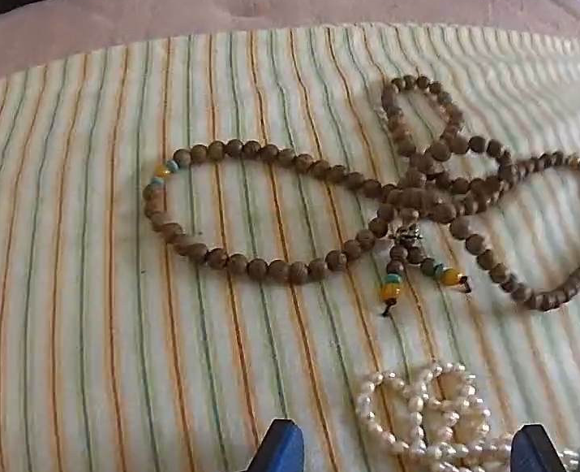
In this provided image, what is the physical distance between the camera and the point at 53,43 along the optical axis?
22.1 cm

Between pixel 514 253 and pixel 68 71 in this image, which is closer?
pixel 514 253

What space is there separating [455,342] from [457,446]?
3.4 centimetres

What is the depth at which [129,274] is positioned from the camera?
15.0cm

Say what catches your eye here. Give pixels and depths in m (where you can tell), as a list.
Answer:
- striped cloth [77, 299]: 0.144 m
- long brown bead necklace [239, 266]
- white pearl bracelet [442, 413]

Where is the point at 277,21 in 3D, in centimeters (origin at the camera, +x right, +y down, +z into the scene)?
(-1.1, -11.0, 24.3)

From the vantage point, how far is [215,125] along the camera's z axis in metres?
0.187

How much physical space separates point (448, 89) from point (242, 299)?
140mm

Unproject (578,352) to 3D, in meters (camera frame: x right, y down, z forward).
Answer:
(0.099, 0.039, 0.149)

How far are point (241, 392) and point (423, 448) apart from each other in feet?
0.173

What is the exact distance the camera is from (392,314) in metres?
0.150

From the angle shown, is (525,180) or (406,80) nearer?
(525,180)

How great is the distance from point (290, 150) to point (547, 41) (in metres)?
0.199

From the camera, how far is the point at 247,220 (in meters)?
0.165

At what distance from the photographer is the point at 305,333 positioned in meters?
0.144

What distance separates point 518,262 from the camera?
6.54 inches

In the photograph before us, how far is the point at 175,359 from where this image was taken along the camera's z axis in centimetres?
13.6

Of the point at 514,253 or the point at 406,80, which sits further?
the point at 406,80
